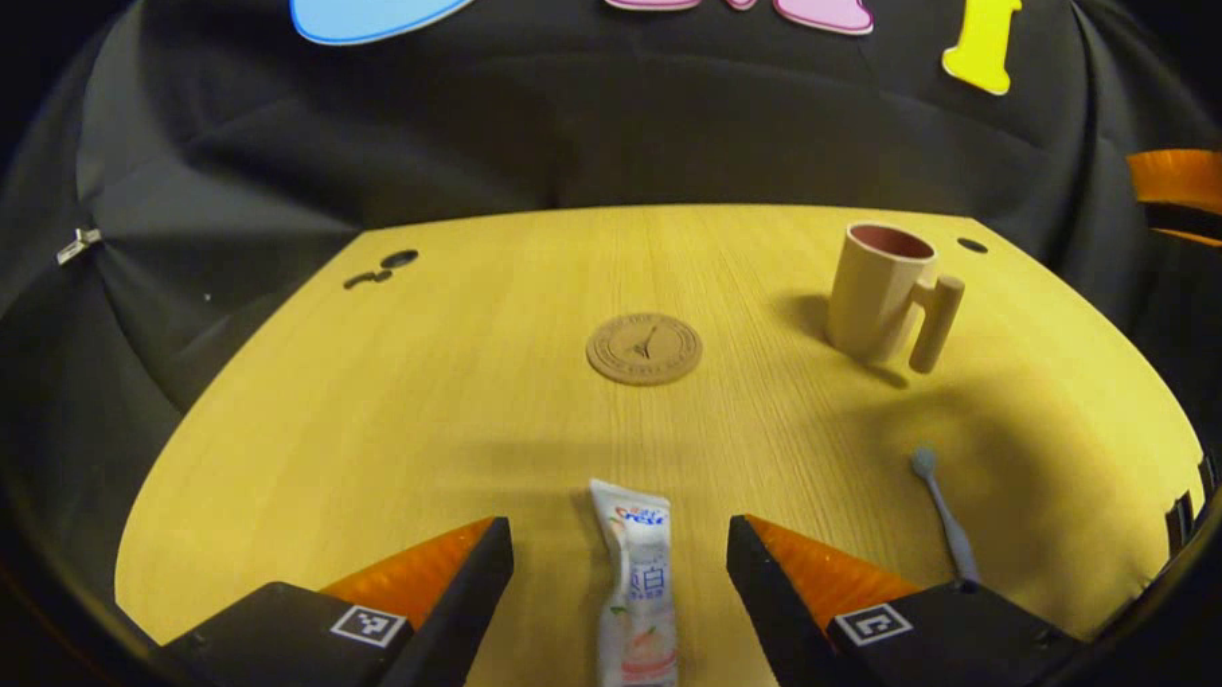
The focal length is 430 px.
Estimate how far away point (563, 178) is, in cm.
56.4
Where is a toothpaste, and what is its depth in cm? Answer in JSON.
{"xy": [636, 623], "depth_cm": 14.7}
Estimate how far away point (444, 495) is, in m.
0.230
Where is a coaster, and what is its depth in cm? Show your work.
Location: (641, 350)
Endpoints: (586, 349), (701, 349)
Size in the image = 701 - 586 = 115 px
True size ≈ 9.1 cm
Distance from the camera = focal length × true size / size in the image = 430 × 9.1 / 115 = 34.0 cm
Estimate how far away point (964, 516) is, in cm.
18.0
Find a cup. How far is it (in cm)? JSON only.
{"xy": [886, 289], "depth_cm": 28.4}
